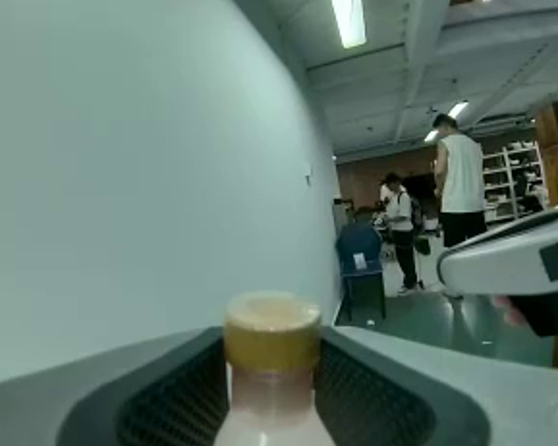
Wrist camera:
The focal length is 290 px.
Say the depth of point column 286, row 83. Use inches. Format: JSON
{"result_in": 75}
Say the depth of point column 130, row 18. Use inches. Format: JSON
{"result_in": 22}
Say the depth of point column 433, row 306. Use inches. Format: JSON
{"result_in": 91}
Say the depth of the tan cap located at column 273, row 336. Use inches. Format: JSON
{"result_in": 4}
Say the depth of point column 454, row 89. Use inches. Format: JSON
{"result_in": 139}
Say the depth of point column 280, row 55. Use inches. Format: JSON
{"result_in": 75}
